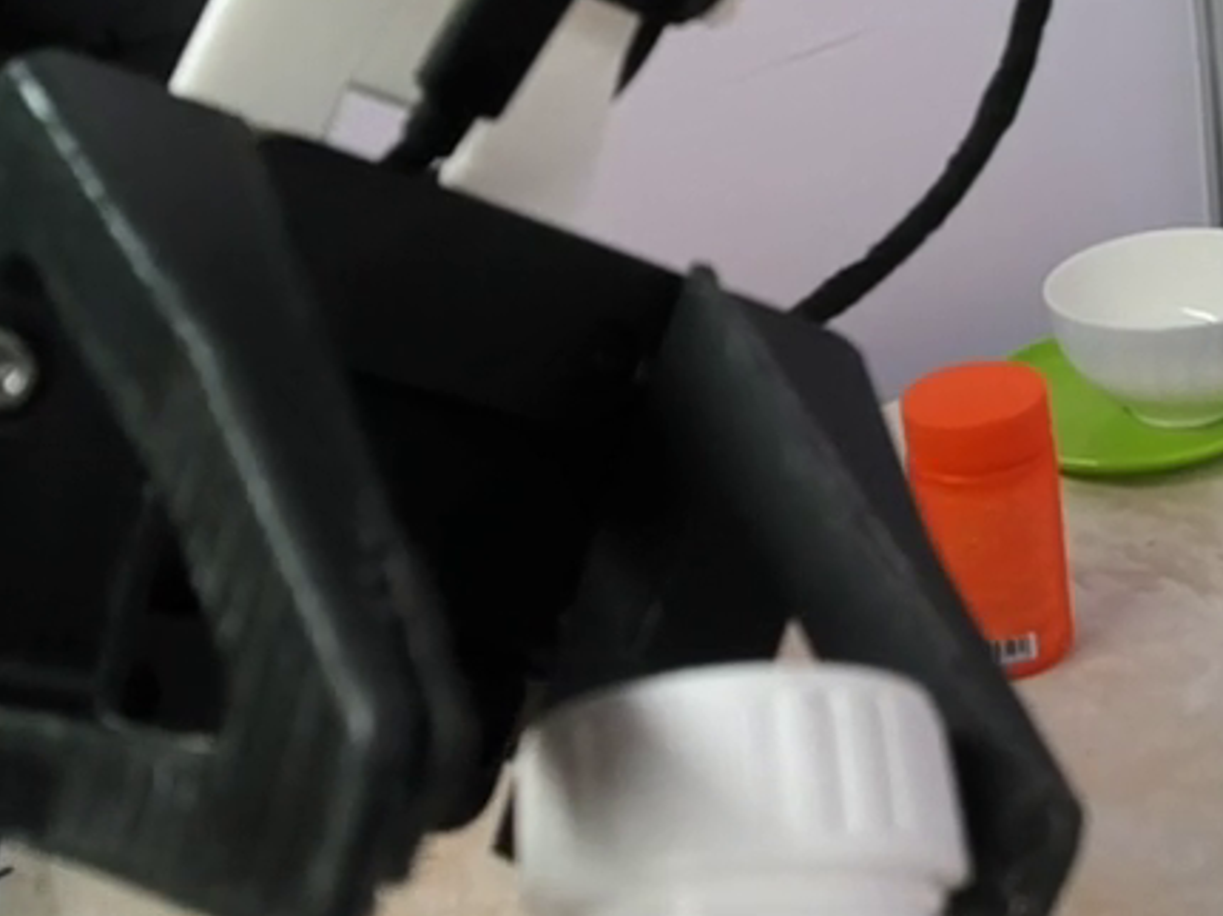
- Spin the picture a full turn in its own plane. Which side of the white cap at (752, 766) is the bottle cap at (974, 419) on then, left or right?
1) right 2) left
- 1)
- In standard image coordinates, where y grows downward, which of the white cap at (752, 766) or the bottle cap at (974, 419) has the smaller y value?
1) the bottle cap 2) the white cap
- 1)
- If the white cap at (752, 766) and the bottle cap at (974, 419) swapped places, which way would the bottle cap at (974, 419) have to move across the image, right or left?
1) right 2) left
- 2)
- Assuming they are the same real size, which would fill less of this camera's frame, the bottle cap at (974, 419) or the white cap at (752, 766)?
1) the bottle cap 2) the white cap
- 1)
